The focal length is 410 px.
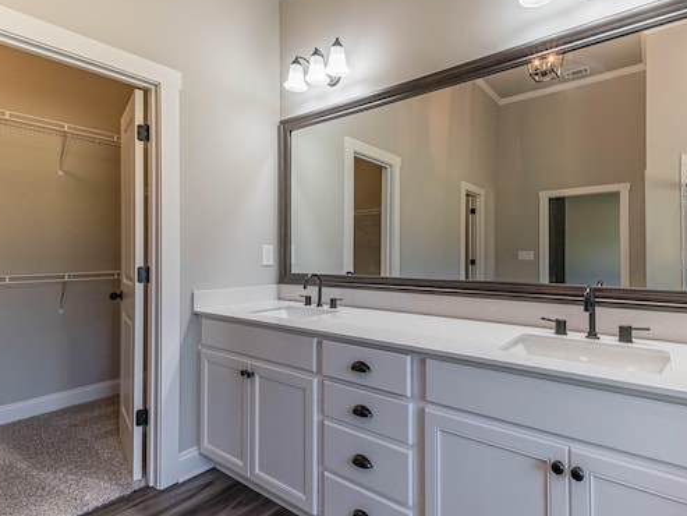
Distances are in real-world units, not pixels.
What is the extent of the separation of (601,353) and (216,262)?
6.17 ft

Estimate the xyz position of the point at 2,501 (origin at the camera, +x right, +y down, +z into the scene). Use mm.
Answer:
(-1532, 1101, 1992)

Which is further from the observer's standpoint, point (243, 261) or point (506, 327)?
point (243, 261)

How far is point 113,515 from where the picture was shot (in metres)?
1.90

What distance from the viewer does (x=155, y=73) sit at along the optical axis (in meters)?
2.05

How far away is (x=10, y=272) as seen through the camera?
2923 mm

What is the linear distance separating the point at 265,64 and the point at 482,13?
1365mm

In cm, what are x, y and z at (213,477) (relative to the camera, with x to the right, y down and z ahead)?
(-66, 114, 219)

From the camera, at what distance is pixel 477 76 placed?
1.77 meters

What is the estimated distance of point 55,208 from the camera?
3.11 metres

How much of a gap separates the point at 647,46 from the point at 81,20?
2260 millimetres

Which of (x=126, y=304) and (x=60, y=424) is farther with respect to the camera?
(x=60, y=424)

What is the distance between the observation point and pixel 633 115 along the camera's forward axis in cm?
139

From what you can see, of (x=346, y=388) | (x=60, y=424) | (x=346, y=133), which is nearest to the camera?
(x=346, y=388)

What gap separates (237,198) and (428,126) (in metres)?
1.15

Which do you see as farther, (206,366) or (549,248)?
(206,366)

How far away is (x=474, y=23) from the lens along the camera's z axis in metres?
1.77

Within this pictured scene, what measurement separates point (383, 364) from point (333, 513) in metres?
0.66

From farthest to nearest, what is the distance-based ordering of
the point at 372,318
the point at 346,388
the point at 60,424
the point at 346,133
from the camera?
the point at 60,424 > the point at 346,133 > the point at 372,318 > the point at 346,388

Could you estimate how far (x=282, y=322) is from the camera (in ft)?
5.75

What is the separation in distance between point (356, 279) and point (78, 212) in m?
2.30

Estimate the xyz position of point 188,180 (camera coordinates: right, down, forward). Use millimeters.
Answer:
(-792, -402, 2187)

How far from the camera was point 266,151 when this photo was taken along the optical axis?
8.40 feet
